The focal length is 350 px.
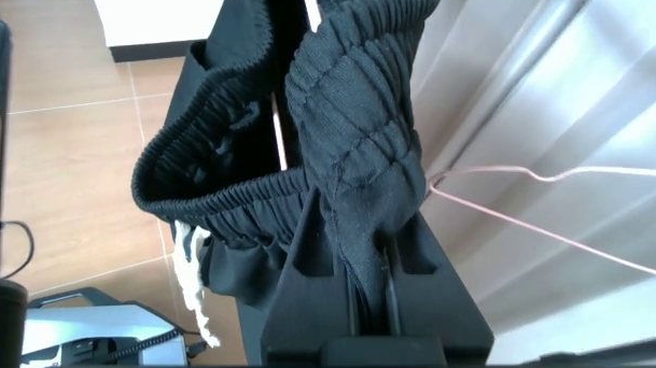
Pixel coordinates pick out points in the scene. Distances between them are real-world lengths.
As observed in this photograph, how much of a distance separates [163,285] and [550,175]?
3.807ft

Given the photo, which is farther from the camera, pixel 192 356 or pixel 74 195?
pixel 74 195

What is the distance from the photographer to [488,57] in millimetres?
728

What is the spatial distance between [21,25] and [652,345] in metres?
2.420

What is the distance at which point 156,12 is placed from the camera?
64.28 inches

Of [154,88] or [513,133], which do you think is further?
[154,88]

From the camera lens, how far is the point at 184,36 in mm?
1771

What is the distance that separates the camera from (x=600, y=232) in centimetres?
63.4

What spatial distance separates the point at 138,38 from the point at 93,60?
9.24 inches

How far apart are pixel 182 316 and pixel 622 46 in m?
1.267

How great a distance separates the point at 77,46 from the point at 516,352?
2203mm

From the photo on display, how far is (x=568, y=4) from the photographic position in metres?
0.559

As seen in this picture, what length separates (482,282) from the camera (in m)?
0.991

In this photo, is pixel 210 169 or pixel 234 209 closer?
pixel 234 209

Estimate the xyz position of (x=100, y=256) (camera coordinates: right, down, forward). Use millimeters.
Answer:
(-771, 247, 1164)

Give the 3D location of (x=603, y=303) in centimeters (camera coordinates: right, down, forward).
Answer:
(54.7, 23.8, 68.0)

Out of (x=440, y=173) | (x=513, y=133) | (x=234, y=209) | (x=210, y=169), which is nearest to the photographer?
(x=234, y=209)

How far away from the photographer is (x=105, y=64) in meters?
1.632

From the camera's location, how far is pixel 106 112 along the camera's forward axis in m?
1.485

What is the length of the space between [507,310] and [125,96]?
5.616ft

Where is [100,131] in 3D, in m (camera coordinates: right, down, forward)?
(-0.947, -0.218, 1.426)

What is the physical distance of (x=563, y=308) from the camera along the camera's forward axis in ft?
2.533

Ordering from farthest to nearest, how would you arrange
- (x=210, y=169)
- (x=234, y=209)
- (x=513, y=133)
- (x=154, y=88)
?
(x=154, y=88)
(x=513, y=133)
(x=210, y=169)
(x=234, y=209)
